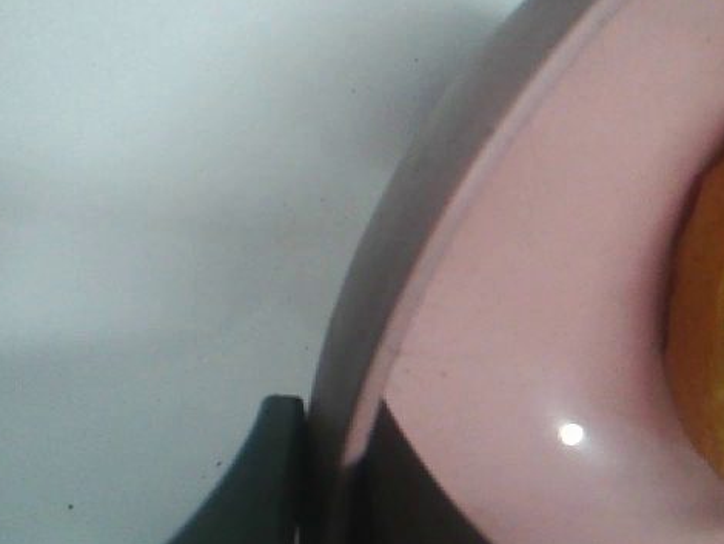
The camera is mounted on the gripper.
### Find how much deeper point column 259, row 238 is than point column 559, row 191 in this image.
96 millimetres

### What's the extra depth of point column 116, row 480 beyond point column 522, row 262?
90 millimetres

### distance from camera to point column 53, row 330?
184 millimetres

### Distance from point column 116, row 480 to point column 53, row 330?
47 millimetres

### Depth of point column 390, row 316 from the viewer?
83 millimetres

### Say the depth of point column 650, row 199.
125 millimetres

